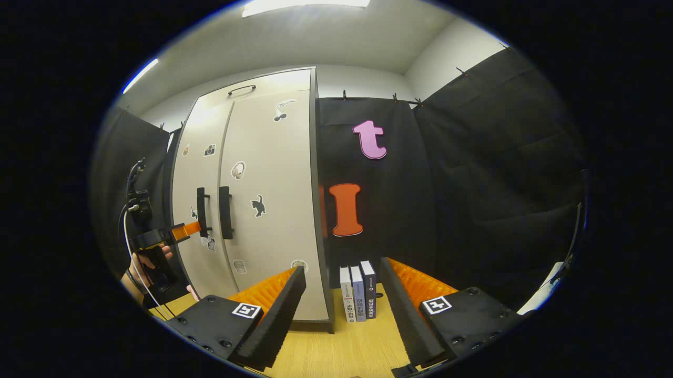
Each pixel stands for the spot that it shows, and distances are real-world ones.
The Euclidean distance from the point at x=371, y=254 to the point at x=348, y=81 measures 201.4 centimeters.
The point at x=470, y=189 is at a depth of 68.0 centimeters.
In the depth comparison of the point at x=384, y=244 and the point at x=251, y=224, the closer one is the point at x=251, y=224.
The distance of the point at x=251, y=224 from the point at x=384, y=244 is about 74.6 centimeters.
